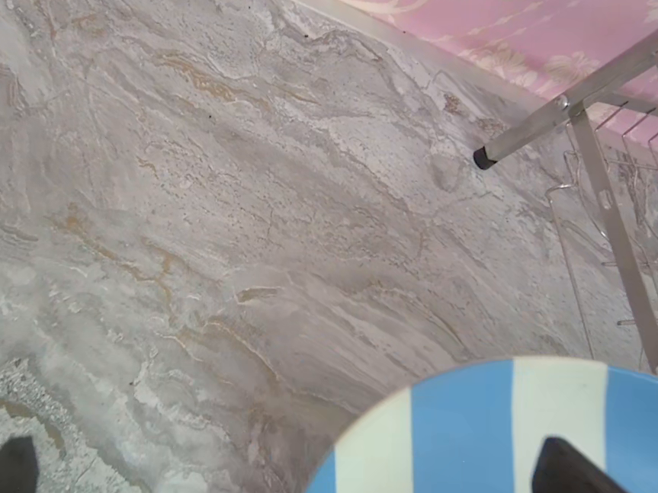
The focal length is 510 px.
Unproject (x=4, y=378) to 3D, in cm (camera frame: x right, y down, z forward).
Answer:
(-14.0, 5.2, 21.8)

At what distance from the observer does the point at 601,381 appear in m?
0.202

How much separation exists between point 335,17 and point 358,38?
2.4 cm

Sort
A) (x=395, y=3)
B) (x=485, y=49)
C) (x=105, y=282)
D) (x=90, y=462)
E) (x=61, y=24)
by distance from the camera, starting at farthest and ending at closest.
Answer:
(x=485, y=49), (x=395, y=3), (x=61, y=24), (x=105, y=282), (x=90, y=462)

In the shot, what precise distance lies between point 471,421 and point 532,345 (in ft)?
0.654

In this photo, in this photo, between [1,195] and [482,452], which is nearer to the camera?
[482,452]

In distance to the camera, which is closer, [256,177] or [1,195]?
[1,195]

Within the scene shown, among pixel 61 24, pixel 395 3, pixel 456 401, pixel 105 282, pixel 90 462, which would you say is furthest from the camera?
pixel 395 3

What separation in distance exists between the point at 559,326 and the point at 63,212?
34.3 cm

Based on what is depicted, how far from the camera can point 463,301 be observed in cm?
36.2

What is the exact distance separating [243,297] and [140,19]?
17.2 centimetres

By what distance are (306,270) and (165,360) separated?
9.4 centimetres

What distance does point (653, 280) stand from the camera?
47.5 cm

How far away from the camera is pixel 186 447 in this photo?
0.813 feet

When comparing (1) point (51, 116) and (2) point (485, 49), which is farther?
(2) point (485, 49)

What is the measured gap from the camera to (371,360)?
0.313 metres

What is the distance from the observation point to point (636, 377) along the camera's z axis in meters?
0.200

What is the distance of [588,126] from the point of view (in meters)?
0.343

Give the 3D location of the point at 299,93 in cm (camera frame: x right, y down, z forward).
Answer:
(-2.1, -9.9, 34.3)

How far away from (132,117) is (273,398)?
162mm

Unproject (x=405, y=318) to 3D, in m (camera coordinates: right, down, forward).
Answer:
(0.046, 0.039, 0.334)

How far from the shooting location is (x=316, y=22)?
0.371 metres

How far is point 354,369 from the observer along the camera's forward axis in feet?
1.002
